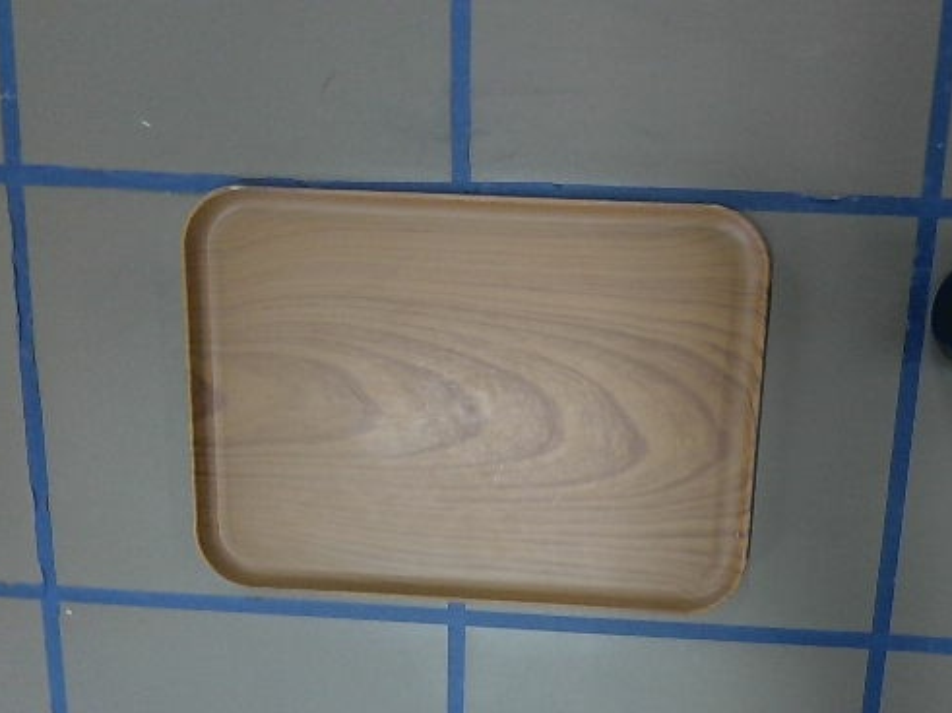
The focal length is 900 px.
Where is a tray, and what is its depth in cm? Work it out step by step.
Position in the image: (491, 398)
Edges: (190, 387), (757, 411)
Apparent size = √((757 - 190)² + (411 - 387)²) = 568 px
Real size ≈ 31.3 cm
Distance = focal length × real size / apparent size = 900 × 31.3 / 568 = 49.6 cm
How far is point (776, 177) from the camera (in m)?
0.460
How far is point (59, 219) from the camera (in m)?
0.483
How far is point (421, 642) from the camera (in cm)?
52.5
